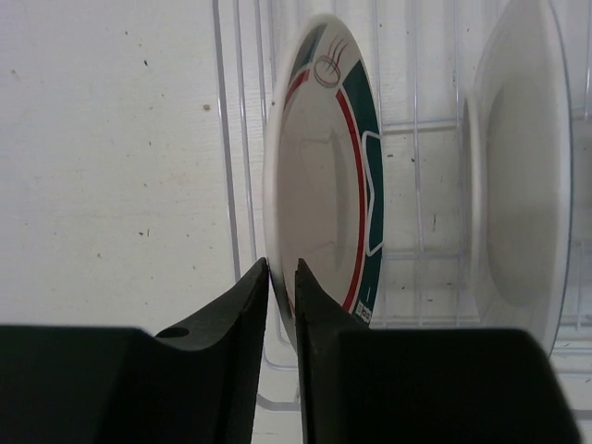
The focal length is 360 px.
1. What's the distance from my viewpoint to the spot at pixel (120, 105)?
[A] 13.6 inches
[B] 39.3 inches
[C] 23.1 inches
A
2. Quick one: the spot at pixel (33, 267) or the spot at pixel (256, 285), which is farther out from the camera?
[A] the spot at pixel (33, 267)
[B] the spot at pixel (256, 285)
A
3. Let me know the depth of the spot at pixel (84, 206).
[A] 2.3 inches
[B] 14.4 inches
[C] 7.8 inches
[D] 4.3 inches
B
4. What is the direct line distance between the spot at pixel (33, 267) and the spot at pixel (84, 206)?
[A] 1.9 inches
[B] 3.7 inches
[C] 1.0 inches
B
5. Depth of the spot at pixel (436, 278) from the viewer?
[A] 12.6 inches
[B] 5.8 inches
A
6. How far apart are the spot at pixel (120, 105) and the spot at pixel (265, 19) in real space, point to point?
[A] 8.8 inches
[B] 12.3 inches
[C] 17.3 inches
[D] 6.2 inches
D
7. From the camera, how far is the spot at pixel (265, 19)?
[A] 5.4 inches
[B] 8.2 inches
[C] 12.3 inches
C
8. Where along the depth axis is the spot at pixel (467, 206), counting from the camera?
[A] 12.1 inches
[B] 7.8 inches
A
